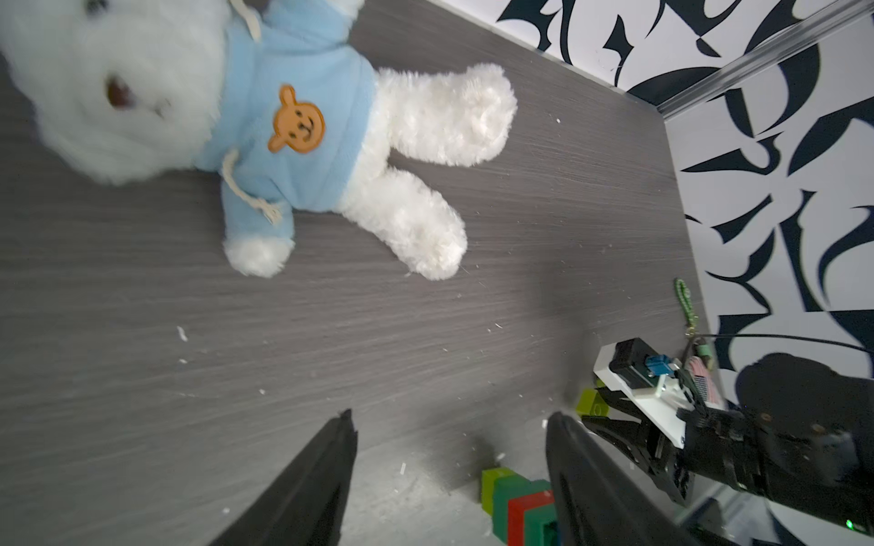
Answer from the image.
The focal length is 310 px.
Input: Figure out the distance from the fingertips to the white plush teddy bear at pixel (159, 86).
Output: 208 millimetres.
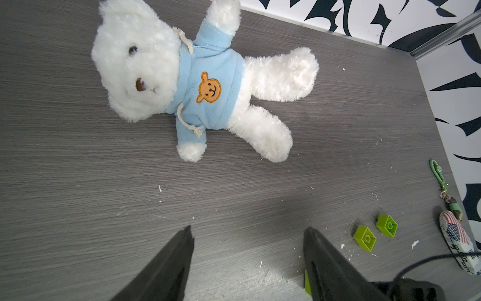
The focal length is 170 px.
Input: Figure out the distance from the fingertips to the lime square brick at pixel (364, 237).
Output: 376 millimetres.
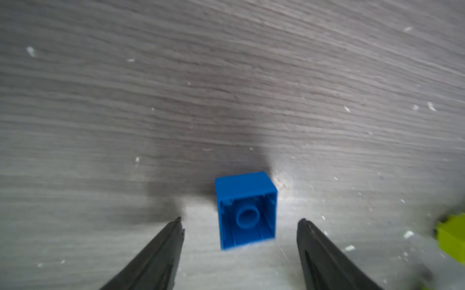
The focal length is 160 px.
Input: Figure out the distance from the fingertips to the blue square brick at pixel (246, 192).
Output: 29 millimetres.
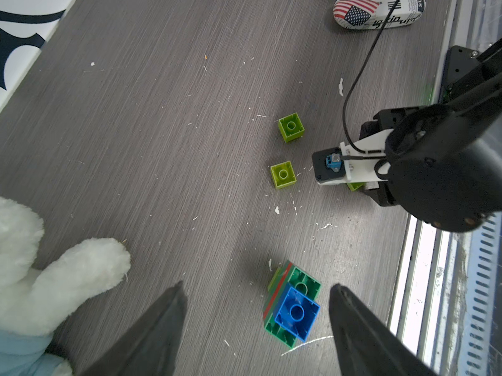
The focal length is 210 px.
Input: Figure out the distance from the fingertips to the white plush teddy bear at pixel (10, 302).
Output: 330 millimetres.
